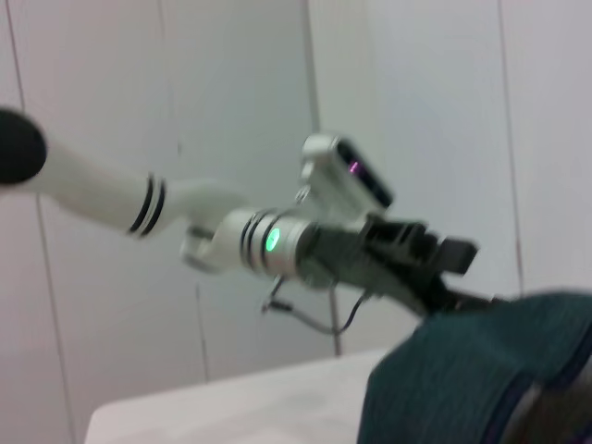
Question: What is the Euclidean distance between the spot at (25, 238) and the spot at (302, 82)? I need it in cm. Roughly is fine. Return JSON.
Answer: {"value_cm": 81}

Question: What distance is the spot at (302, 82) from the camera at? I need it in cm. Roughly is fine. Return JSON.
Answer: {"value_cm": 144}

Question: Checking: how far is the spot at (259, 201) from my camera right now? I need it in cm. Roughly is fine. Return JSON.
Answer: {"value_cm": 149}

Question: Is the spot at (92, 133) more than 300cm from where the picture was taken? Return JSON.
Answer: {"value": false}

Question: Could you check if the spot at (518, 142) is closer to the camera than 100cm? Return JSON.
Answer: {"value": true}

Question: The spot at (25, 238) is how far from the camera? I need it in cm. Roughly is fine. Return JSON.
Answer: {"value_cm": 144}

